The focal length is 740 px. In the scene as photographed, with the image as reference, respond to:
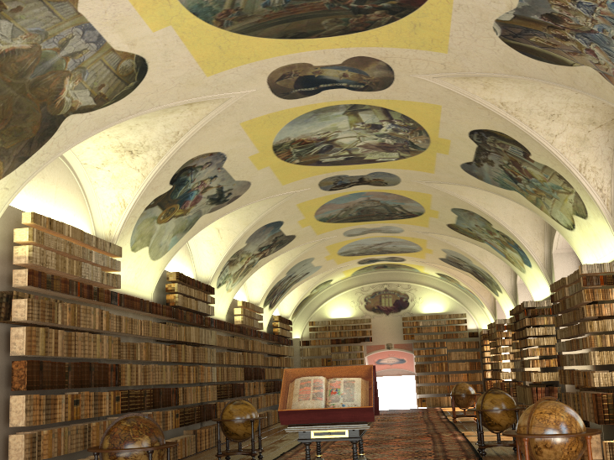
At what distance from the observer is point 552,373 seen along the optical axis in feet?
72.2

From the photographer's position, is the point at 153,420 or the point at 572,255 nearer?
the point at 153,420

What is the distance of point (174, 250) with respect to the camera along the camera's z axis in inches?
785

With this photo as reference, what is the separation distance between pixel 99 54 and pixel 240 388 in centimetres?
1733

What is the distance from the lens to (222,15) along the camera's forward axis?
37.8ft

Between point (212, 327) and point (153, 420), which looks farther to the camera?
point (212, 327)

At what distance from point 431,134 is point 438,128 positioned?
591 mm

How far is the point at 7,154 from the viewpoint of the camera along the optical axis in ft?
38.1

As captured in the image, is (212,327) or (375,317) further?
(375,317)

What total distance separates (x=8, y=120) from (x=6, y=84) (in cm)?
76

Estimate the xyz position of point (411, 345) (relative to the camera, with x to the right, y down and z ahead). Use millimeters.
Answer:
(5690, 6261, 40181)

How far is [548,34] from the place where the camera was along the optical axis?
11.0m

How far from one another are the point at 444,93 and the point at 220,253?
11.3 metres

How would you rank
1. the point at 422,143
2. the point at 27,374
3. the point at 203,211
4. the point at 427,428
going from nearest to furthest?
the point at 27,374 → the point at 422,143 → the point at 203,211 → the point at 427,428

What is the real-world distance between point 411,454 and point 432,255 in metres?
18.2

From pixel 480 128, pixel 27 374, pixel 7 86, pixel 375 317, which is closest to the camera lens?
pixel 7 86

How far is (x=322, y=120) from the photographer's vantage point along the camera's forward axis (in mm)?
16693

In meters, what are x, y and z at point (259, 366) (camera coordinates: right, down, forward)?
(-2.11, 6.02, 32.73)

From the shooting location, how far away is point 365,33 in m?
12.5

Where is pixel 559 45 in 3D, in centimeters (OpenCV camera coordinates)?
(375, -273, 1108)

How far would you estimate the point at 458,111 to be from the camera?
15.3 metres

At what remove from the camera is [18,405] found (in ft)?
39.1

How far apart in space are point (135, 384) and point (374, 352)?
25162 millimetres
